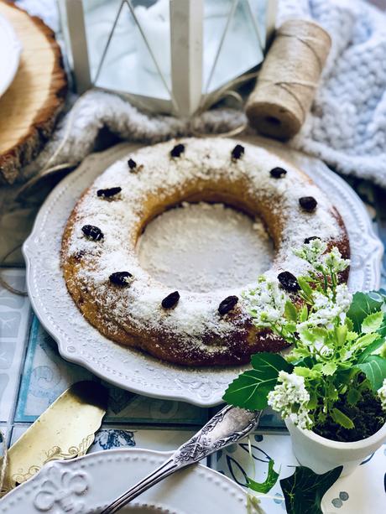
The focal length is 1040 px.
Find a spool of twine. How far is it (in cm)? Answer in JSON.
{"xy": [289, 79], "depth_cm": 96.9}
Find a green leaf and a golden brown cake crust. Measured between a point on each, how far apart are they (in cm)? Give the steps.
Green leaf: pixel (257, 381), depth ≈ 73.0 cm
Golden brown cake crust: pixel (167, 191), depth ≈ 94.0 cm
Offset in the image plane ≈ 16.2 cm
Depth offset = 94.0 - 73.0 = 21.0 cm
Total distance = sqrt(offset in the image plane^2 + depth offset^2) = sqrt(16.2^2 + 21.0^2) = 26.5 cm
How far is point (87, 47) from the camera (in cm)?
97.1
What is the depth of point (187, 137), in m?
0.991
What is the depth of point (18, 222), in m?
0.962
